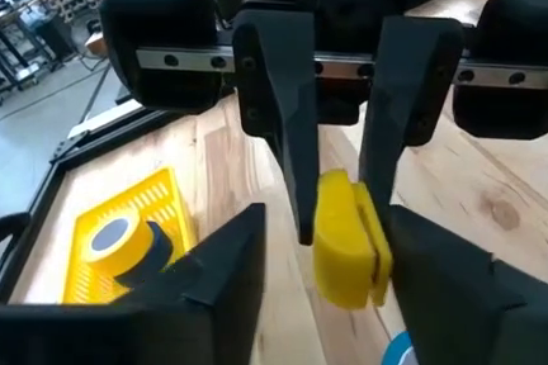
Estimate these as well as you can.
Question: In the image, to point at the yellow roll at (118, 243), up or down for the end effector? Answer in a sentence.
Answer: In this camera frame, the fingers aim at the yellow roll at (118, 243) once they move down.

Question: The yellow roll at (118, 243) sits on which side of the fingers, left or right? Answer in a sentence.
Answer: To grasp the yellow roll at (118, 243), the jaws have to slide left.

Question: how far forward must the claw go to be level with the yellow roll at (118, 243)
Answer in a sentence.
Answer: Moving straight along its axis, the tool tip reaches the level of the yellow roll at (118, 243) after 21.4cm.

